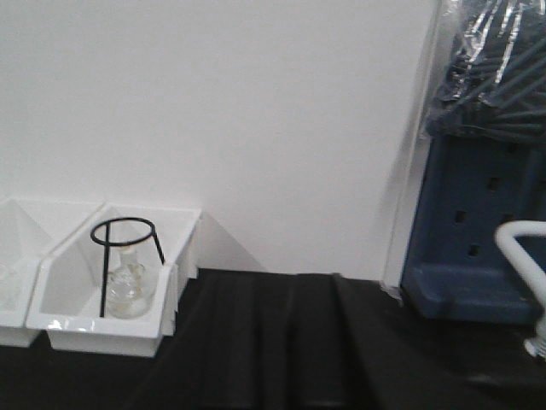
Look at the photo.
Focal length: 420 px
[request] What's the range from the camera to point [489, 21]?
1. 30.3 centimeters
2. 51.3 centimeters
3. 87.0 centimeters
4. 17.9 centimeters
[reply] 2
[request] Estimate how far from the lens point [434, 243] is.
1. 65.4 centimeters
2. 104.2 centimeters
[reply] 1
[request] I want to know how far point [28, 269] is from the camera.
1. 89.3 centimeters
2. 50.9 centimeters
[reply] 2
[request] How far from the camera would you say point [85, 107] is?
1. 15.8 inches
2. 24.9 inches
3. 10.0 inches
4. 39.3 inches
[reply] 2
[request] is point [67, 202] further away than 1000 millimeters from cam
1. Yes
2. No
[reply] 2
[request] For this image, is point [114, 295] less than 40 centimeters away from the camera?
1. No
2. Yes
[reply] 1
